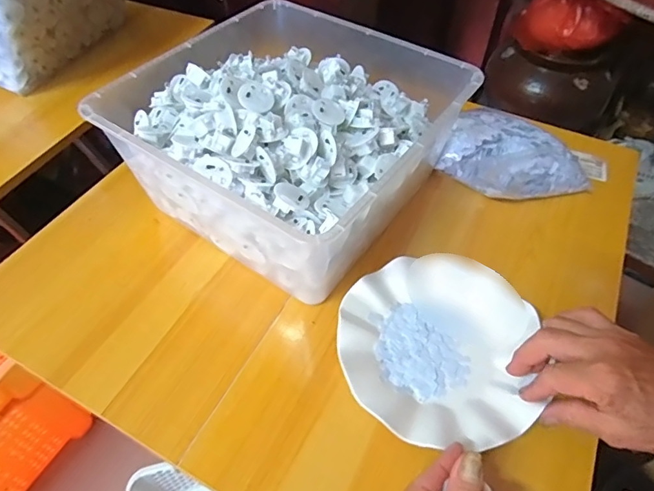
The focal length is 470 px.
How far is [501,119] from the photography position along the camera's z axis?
57.1 centimetres

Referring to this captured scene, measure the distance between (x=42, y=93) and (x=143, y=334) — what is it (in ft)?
1.590

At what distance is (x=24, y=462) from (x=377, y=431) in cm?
70.8

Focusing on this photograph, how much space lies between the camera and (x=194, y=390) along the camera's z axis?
416 millimetres

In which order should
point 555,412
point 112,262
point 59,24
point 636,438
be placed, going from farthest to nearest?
point 59,24, point 112,262, point 555,412, point 636,438

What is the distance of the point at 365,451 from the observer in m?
0.383

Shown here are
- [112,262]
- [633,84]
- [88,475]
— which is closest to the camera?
[112,262]

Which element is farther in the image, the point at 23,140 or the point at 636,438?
the point at 23,140

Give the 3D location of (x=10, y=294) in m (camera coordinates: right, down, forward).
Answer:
(-0.300, 0.046, 0.444)

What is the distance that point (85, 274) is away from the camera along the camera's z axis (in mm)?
477

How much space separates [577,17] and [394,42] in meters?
0.717

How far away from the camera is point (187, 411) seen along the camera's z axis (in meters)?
0.402

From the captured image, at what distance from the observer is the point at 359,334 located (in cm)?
43.2

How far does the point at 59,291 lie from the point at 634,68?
1339 millimetres

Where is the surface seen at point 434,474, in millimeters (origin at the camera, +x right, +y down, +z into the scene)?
(75, 159, 328)

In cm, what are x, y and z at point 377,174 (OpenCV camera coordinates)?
(4.7, -6.7, 43.2)

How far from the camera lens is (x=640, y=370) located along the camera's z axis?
0.313 meters

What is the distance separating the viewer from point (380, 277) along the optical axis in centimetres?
46.7

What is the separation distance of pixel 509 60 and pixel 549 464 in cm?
103.9

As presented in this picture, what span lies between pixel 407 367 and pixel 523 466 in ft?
0.387

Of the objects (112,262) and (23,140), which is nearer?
(112,262)

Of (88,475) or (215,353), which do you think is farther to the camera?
(88,475)

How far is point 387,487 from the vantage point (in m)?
0.368
